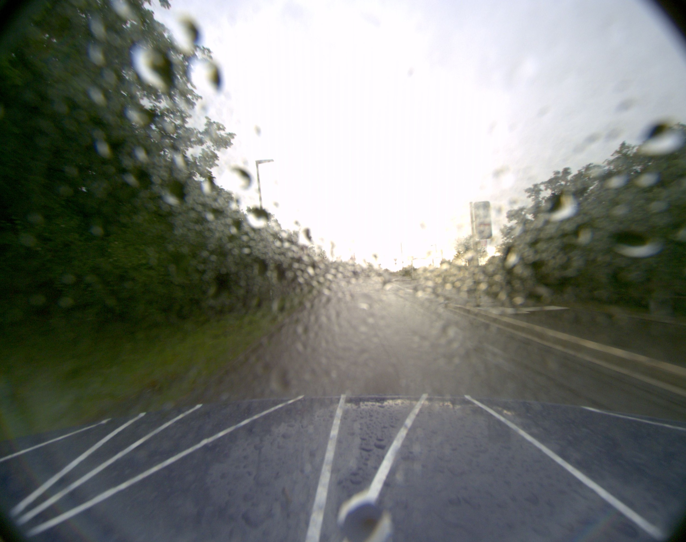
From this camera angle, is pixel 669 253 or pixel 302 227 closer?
pixel 669 253

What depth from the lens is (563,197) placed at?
1083 centimetres

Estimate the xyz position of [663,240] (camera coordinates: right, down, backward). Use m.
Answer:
(7.71, -0.79, -5.81)

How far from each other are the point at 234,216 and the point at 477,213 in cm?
1096

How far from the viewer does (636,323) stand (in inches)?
209

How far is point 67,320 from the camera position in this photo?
5189 mm

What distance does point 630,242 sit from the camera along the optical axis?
5.83 metres

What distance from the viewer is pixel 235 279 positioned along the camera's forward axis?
29.1 feet

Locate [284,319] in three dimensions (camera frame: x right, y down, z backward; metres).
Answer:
(-1.97, 1.50, -7.93)

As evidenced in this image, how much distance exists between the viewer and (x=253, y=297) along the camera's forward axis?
9437mm

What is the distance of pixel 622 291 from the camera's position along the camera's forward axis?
6.30 meters

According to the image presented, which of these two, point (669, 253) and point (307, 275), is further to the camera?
point (307, 275)

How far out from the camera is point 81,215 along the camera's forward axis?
7.16m

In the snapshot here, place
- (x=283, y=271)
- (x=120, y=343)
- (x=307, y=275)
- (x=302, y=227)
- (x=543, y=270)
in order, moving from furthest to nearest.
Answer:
(x=302, y=227), (x=307, y=275), (x=283, y=271), (x=543, y=270), (x=120, y=343)

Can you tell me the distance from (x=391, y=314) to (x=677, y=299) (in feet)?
21.8

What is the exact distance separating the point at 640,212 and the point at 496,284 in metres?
5.61

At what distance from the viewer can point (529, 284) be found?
9638 millimetres

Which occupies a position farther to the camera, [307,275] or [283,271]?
[307,275]

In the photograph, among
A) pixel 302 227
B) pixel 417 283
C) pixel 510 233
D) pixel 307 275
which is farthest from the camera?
pixel 302 227

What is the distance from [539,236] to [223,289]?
1106cm

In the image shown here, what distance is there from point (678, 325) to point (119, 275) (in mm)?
11418

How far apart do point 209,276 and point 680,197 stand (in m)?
14.2

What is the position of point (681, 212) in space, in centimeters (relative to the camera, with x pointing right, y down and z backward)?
(900, -164, -643)
